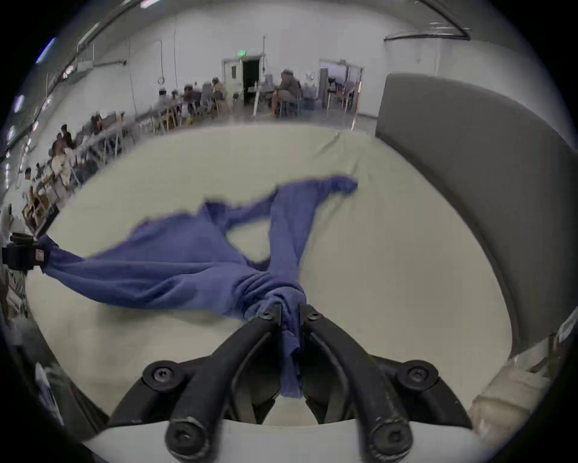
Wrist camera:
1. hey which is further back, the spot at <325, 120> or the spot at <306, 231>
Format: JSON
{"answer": "spot at <325, 120>"}
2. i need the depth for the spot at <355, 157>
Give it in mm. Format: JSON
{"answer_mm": 631}
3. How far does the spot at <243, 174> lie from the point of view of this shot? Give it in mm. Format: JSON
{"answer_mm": 480}
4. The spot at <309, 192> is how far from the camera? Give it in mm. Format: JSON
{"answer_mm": 382}
